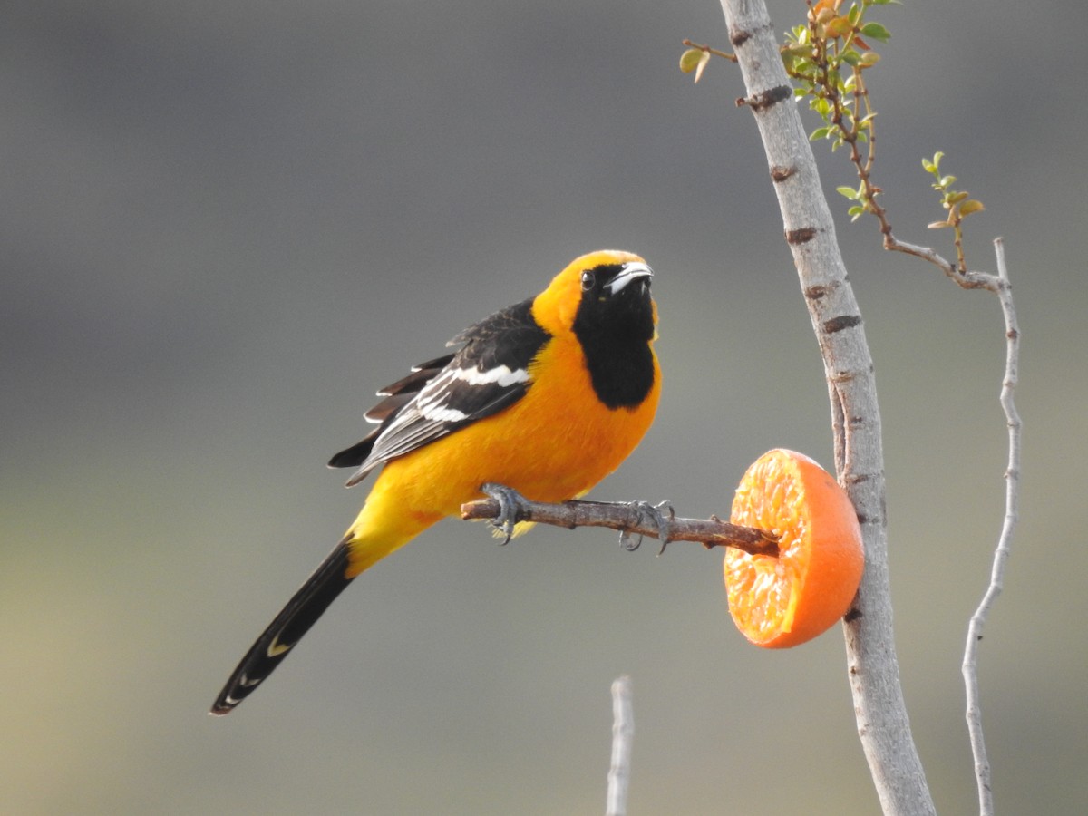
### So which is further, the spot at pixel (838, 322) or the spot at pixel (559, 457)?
the spot at pixel (559, 457)

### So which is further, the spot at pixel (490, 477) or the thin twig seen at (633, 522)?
the spot at pixel (490, 477)

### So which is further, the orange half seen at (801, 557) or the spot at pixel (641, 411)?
the spot at pixel (641, 411)

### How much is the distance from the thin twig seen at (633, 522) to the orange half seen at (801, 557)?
0.049 m

